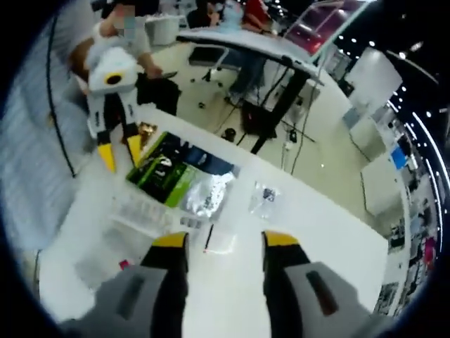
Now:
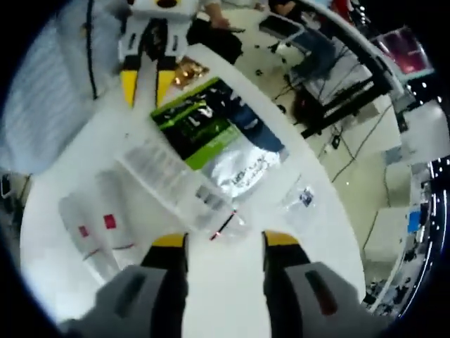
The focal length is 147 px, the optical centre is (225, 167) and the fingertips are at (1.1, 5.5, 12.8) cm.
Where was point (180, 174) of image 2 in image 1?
[164, 214]
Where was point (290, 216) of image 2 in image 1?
[261, 213]
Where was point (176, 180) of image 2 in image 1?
[162, 219]
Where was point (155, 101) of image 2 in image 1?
[132, 161]
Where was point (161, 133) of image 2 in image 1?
[140, 189]
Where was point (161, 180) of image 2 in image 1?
[152, 223]
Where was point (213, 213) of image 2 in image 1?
[197, 231]
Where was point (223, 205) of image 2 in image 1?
[203, 224]
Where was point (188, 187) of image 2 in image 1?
[173, 221]
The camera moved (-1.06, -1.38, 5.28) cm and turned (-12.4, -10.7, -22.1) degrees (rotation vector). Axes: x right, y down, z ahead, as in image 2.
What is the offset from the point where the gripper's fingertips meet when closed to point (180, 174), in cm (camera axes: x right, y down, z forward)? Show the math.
Same point in image 1: (164, 214)
Lens distortion: too large to triangulate
Depth ≈ 14.0 cm
Right of the camera ≈ -4.5 cm
Down from the camera ≈ 0.6 cm
Offset = (right, down, depth) − fingertips = (-4.5, 0.6, 14.0) − (1.1, 5.5, 12.8) = (-5.6, -4.9, 1.2) cm
Between the fingers? no
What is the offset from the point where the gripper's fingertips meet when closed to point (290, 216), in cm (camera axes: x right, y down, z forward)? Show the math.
Same point in image 1: (261, 213)
Lens distortion: too large to triangulate
Depth ≈ 18.2 cm
Right of the camera ≈ 9.0 cm
Down from the camera ≈ 6.7 cm
Offset = (right, down, depth) − fingertips = (9.0, 6.7, 18.2) − (1.1, 5.5, 12.8) = (7.9, 1.2, 5.4) cm
Between the fingers? no
